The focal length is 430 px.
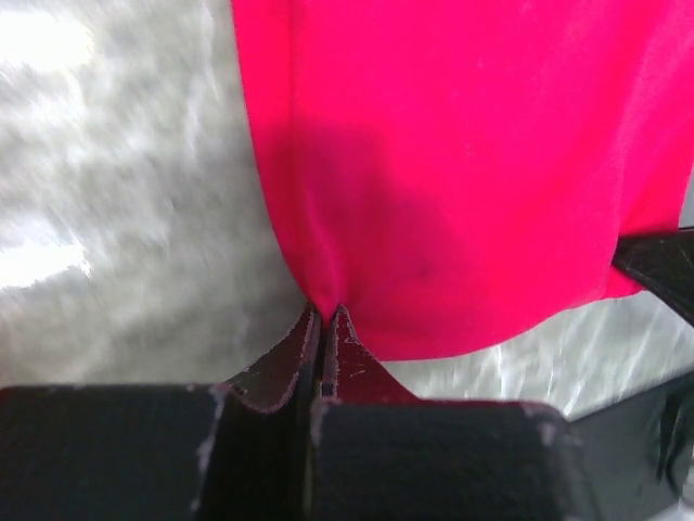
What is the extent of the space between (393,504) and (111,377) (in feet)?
0.418

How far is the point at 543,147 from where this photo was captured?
6.71 inches

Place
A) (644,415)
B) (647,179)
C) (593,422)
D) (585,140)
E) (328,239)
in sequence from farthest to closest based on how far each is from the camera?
(644,415)
(593,422)
(647,179)
(585,140)
(328,239)

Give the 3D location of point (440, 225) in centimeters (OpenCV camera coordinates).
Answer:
(3.6, -1.4, 16.1)

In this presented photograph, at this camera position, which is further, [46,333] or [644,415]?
[644,415]

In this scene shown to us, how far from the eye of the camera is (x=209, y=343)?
14.0 cm

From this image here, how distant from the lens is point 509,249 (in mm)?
177

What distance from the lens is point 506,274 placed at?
0.590 feet

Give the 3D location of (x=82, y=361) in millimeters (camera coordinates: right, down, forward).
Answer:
(-78, 29, 125)

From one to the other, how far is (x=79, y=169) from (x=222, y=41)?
0.053m

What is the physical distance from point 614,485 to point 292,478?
317 millimetres

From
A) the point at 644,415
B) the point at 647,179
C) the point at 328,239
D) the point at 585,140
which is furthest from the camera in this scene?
the point at 644,415

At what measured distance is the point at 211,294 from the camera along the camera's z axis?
136mm

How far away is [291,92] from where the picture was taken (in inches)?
5.07

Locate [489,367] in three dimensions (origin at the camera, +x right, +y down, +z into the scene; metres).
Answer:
(0.069, 0.050, 0.202)

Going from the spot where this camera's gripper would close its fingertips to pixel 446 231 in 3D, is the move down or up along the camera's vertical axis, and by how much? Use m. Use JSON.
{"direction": "up", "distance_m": 0.030}

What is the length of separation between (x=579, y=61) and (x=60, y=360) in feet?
0.690

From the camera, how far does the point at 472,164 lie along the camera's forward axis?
6.29 inches

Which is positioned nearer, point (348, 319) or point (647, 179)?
point (348, 319)

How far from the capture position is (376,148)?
0.472 ft

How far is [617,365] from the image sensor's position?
252mm

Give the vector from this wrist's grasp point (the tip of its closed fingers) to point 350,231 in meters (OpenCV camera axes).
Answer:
(0.008, -0.029, 0.001)

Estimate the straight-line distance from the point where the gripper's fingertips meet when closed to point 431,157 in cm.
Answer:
6.7

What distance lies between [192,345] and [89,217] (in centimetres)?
5.0

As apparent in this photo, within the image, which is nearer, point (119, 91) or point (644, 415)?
point (119, 91)

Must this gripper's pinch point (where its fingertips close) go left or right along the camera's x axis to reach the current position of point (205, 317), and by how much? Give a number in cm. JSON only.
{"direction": "left", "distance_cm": 3.9}

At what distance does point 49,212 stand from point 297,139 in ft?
0.235
